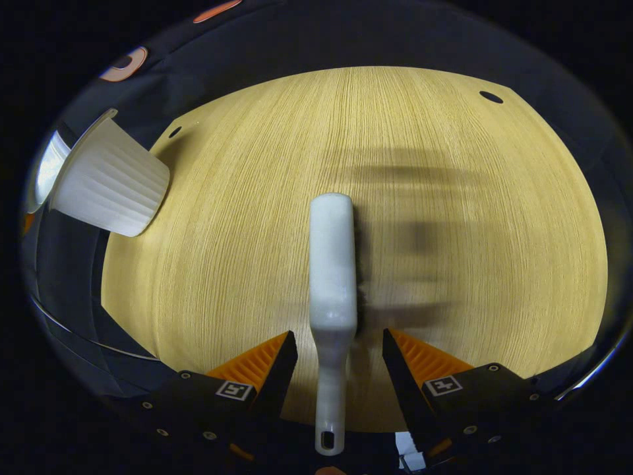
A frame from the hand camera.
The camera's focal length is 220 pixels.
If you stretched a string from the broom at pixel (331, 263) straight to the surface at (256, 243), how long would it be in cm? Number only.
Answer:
10.1
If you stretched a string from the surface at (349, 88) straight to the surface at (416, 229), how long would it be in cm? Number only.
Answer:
32.7
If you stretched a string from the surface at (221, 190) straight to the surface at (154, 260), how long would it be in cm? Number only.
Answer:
16.7
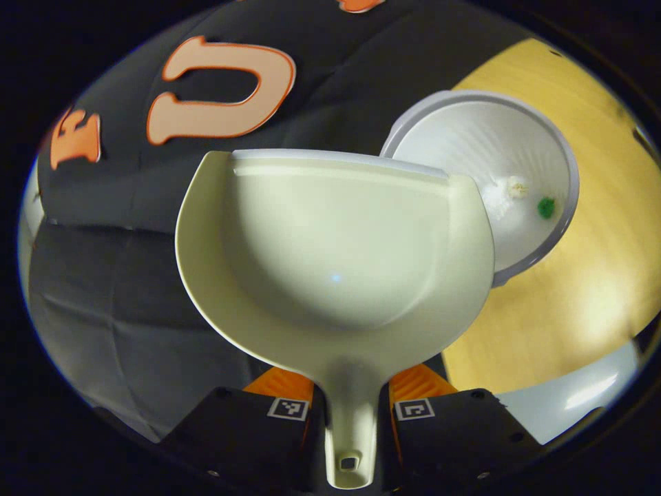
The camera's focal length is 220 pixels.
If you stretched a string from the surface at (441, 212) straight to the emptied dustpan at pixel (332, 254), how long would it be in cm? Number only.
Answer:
8.7
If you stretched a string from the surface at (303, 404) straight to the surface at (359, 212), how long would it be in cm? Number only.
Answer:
13.0
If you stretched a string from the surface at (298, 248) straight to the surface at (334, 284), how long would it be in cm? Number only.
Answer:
3.6
